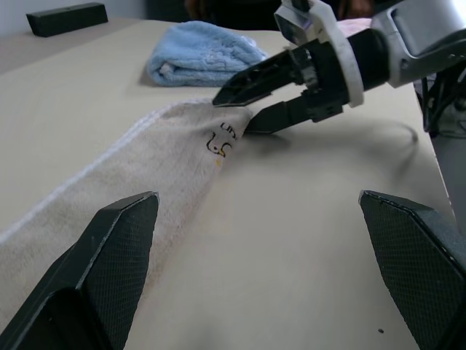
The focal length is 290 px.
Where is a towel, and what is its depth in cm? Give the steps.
Location: (198, 54)
Edge pixels: (151, 53), (266, 53)
Size in the image = 266 - 151 = 115 px
Real size ≈ 15.4 cm
Depth = focal length · real size / size in the image = 290 · 15.4 / 115 = 38.8 cm
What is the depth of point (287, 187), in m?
0.23
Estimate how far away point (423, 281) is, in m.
0.07
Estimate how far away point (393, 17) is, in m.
0.22
